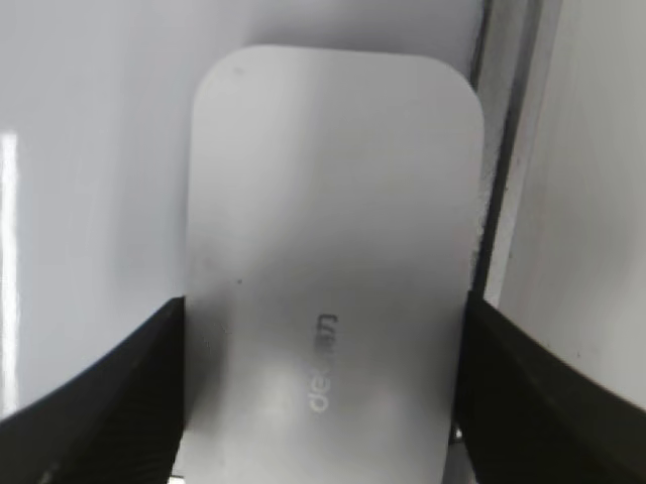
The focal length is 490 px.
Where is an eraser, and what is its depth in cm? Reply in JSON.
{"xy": [333, 202], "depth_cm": 10.3}
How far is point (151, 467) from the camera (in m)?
0.09
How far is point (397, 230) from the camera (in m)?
0.10
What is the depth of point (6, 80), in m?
0.15
